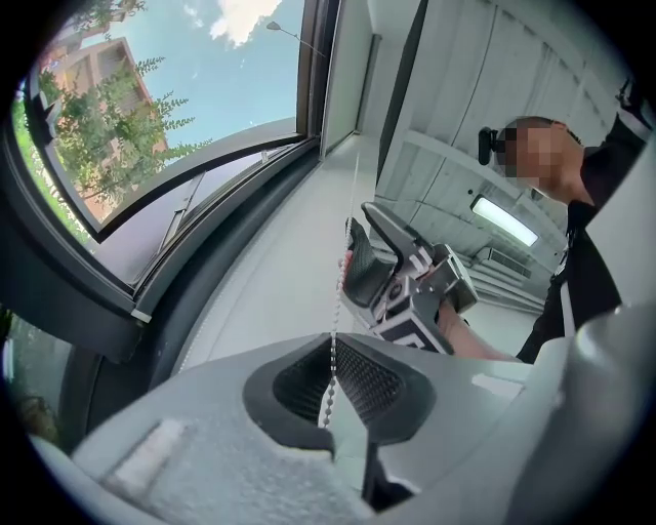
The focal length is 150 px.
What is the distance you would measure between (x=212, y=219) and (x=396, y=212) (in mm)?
1889

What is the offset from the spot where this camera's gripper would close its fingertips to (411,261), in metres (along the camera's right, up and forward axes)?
(0.083, 0.053, 0.046)

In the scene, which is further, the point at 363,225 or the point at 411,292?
the point at 363,225

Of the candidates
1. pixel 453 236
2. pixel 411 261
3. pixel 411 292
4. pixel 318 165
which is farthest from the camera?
pixel 453 236

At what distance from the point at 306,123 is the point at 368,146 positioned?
48.3cm

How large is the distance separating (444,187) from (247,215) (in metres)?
1.845

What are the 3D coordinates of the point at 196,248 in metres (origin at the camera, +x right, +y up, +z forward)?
(-0.206, 0.020, 0.201)

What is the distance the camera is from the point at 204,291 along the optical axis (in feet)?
0.660

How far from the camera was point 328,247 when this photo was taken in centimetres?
29.6

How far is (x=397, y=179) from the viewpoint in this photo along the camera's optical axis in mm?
1427

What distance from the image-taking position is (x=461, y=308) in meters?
0.149

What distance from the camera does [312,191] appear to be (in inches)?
16.16

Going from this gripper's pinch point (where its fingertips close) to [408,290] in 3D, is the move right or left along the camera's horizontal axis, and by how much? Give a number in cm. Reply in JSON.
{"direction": "right", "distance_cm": 6.0}

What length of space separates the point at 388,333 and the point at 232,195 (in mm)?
317

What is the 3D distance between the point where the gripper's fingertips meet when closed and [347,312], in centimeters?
11.9

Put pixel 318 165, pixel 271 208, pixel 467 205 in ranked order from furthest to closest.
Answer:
1. pixel 467 205
2. pixel 318 165
3. pixel 271 208

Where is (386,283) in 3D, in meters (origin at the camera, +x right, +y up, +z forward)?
(0.070, -0.026, 0.174)

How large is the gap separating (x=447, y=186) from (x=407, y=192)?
435 millimetres

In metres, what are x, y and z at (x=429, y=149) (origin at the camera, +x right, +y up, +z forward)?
(0.865, 0.948, 0.997)

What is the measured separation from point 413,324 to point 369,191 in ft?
1.412

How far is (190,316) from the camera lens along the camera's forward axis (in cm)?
17.7

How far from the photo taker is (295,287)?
0.797 feet

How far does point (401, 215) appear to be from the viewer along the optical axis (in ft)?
5.699

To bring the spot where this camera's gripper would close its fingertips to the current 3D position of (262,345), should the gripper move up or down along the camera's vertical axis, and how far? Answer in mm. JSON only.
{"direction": "down", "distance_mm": 61}

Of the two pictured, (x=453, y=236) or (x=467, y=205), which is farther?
(x=453, y=236)

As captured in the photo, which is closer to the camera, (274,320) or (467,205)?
(274,320)

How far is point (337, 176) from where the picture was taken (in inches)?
18.86
